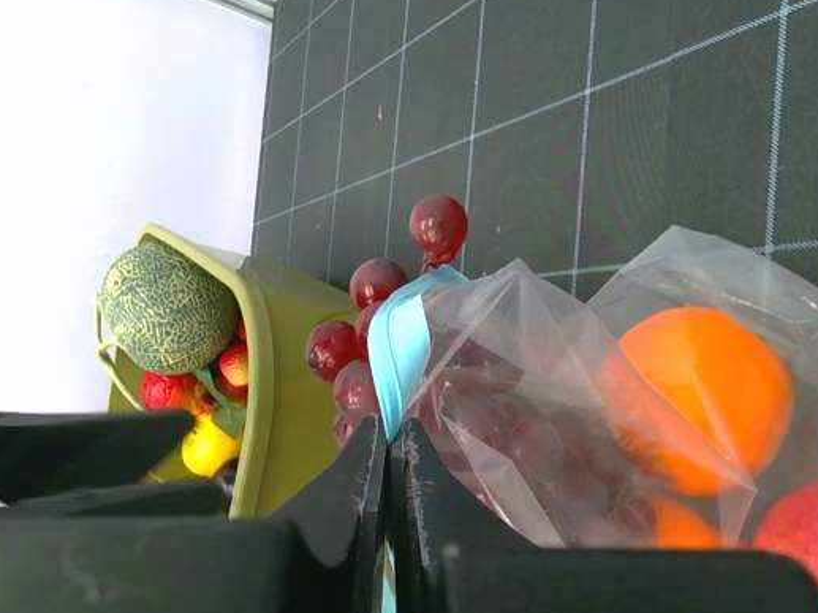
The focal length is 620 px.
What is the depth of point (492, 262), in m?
0.42
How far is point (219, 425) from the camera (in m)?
0.60
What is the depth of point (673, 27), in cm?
32.2
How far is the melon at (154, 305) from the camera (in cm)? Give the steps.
Actual size ≈ 11.3 cm
Edges: (109, 271), (219, 354)
Apparent size = √((219 − 109)² + (354 − 271)²) = 138 px
Depth = focal length × actual size / apparent size = 620 × 11.3 / 138 = 50.8 cm
